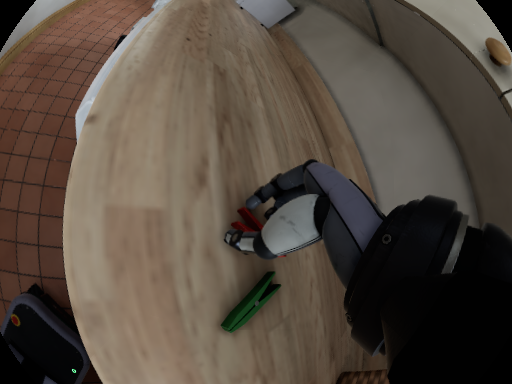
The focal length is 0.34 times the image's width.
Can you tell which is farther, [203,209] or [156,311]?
[203,209]

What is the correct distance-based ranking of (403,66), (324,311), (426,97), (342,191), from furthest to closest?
(403,66), (426,97), (324,311), (342,191)

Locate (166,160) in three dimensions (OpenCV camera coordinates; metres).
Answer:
(-0.071, -0.025, 0.125)

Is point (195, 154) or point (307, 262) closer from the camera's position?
point (195, 154)

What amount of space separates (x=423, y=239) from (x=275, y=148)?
9.79 inches

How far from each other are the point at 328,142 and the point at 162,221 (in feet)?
1.928

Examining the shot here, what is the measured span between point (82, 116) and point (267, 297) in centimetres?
30.9

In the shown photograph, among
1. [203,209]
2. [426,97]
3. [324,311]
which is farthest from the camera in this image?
[426,97]

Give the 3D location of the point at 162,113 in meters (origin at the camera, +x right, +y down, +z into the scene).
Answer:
(-0.084, -0.071, 0.132)

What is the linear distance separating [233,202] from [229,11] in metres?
0.815

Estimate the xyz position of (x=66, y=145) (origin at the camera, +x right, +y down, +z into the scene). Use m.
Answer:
(-1.071, -0.263, 0.548)

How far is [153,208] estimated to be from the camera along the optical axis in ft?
0.349

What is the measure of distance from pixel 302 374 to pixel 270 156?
32.2 centimetres

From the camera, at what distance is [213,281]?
12.1 cm

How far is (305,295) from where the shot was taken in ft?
0.664

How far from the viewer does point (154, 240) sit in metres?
0.100

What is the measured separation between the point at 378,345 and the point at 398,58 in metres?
0.809

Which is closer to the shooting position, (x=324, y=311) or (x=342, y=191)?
(x=342, y=191)

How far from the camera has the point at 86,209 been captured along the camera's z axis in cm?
7.0

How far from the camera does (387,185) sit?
0.433 meters

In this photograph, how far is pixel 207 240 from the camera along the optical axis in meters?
0.131

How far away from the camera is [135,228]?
0.093 m

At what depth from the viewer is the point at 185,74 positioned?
167 millimetres
